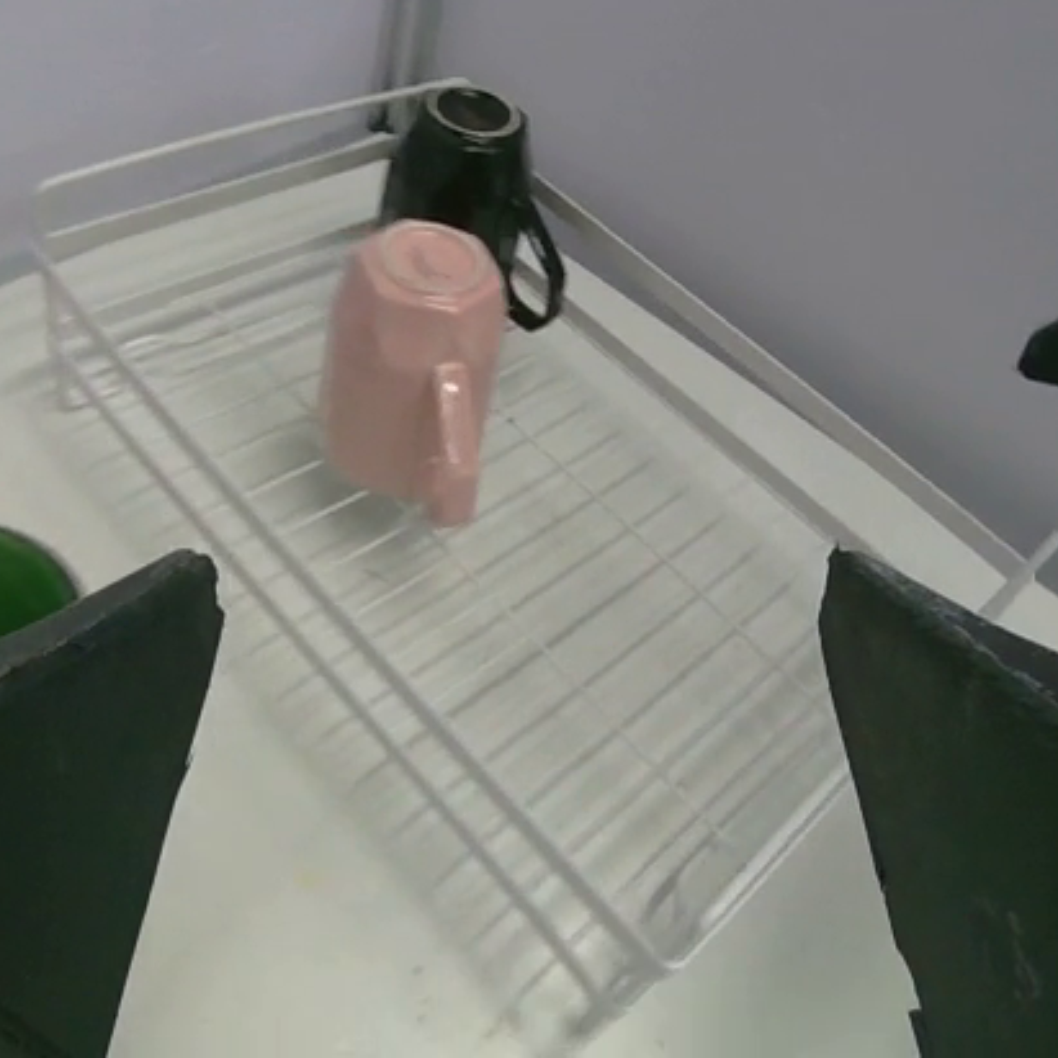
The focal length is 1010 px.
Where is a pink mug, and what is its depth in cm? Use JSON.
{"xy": [420, 310], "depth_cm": 41.2}
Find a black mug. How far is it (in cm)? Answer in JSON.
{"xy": [459, 171], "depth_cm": 50.6}
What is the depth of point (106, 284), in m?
0.596
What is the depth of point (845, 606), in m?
0.137
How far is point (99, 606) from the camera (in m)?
0.118
